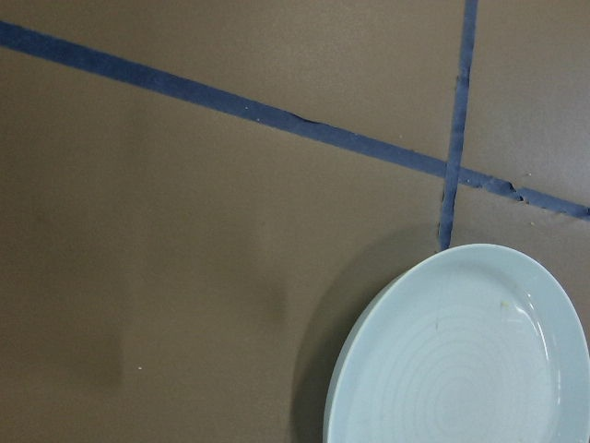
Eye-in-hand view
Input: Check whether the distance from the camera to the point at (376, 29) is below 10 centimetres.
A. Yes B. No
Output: B
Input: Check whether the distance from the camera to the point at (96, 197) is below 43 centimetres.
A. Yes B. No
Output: A
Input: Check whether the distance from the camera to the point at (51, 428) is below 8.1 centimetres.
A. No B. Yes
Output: A
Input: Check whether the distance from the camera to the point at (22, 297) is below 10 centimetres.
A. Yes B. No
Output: B
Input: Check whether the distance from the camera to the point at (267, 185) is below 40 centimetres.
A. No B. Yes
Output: B
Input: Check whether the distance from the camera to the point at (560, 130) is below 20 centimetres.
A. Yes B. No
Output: B
